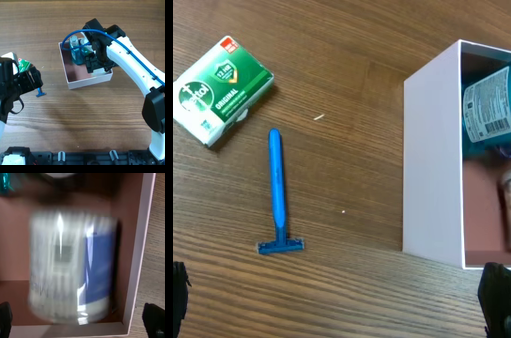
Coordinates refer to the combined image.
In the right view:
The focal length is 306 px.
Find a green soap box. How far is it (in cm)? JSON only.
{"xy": [214, 89], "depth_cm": 25.6}
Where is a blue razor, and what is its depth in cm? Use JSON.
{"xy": [277, 192], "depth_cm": 27.5}
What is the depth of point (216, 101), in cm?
25.6
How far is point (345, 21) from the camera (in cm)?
33.2
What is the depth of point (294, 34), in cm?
31.3
